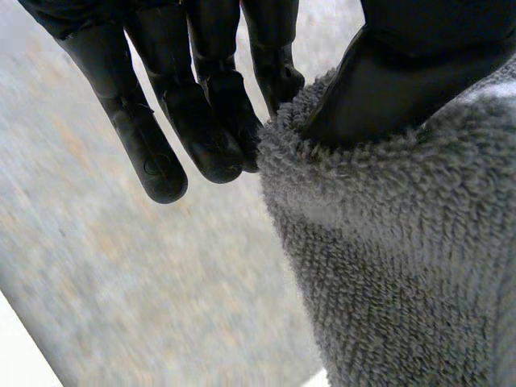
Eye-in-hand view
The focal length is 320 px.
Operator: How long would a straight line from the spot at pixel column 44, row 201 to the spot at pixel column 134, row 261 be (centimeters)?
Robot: 18.7 cm
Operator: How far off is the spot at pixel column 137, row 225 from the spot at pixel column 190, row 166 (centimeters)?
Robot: 14.3 cm
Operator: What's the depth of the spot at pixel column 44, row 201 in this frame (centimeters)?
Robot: 54.6 cm
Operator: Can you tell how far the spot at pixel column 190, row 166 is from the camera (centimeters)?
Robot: 58.8 cm
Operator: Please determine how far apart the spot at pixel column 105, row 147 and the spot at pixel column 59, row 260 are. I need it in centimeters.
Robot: 21.0 cm
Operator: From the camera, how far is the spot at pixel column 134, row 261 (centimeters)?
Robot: 55.4 cm
